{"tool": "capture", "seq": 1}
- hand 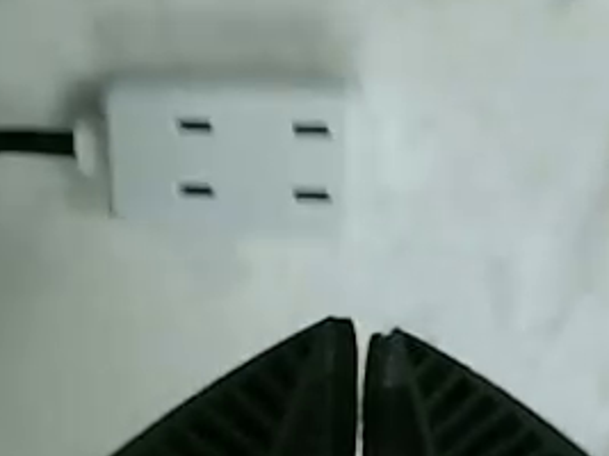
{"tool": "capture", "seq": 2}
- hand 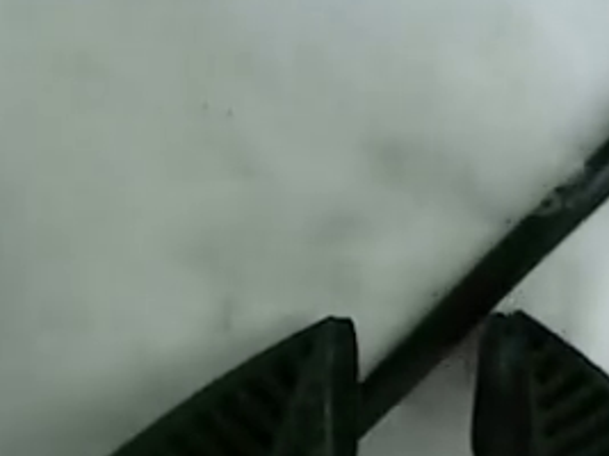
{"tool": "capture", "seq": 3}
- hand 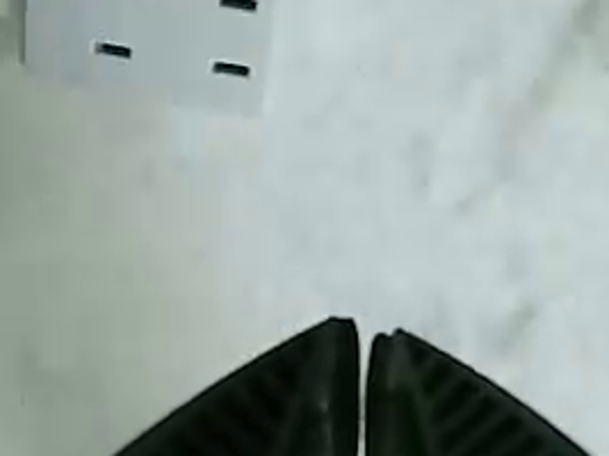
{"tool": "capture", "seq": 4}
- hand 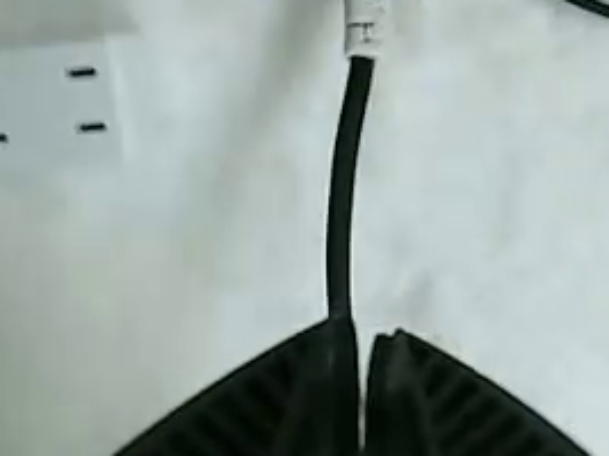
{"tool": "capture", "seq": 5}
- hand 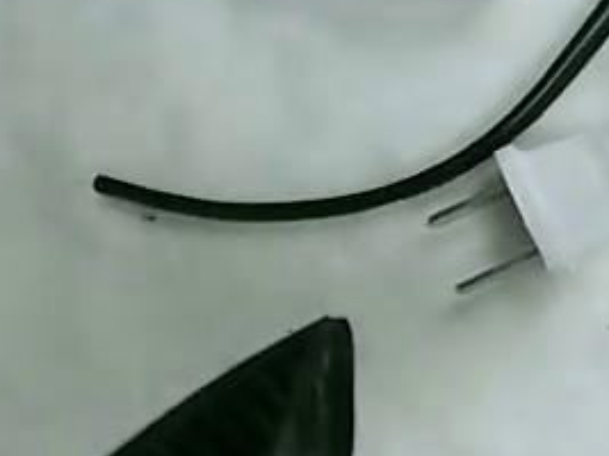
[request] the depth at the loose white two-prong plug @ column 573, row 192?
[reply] 17.5 centimetres.
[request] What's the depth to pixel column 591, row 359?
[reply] 17.3 centimetres.
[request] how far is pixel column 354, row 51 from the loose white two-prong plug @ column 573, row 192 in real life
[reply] 4.9 centimetres.
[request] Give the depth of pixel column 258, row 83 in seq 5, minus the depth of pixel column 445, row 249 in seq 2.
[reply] 8.0 centimetres.
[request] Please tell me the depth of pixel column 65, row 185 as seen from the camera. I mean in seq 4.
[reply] 25.2 centimetres.
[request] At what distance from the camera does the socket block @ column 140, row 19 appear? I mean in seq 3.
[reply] 18.8 centimetres.
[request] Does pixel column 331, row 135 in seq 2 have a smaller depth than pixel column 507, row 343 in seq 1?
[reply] Yep.
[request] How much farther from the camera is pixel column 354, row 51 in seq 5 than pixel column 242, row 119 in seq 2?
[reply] 7.0 centimetres.
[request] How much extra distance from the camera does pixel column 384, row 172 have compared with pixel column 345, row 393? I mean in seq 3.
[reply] 8.5 centimetres.
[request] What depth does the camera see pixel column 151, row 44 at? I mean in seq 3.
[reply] 19.0 centimetres.
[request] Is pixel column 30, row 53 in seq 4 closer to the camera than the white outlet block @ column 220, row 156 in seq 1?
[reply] Nope.
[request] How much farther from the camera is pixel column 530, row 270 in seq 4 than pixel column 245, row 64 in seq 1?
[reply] 3.6 centimetres.
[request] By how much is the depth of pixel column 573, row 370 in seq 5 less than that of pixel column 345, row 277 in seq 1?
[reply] 4.2 centimetres.
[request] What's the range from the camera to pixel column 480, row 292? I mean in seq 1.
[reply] 21.3 centimetres.
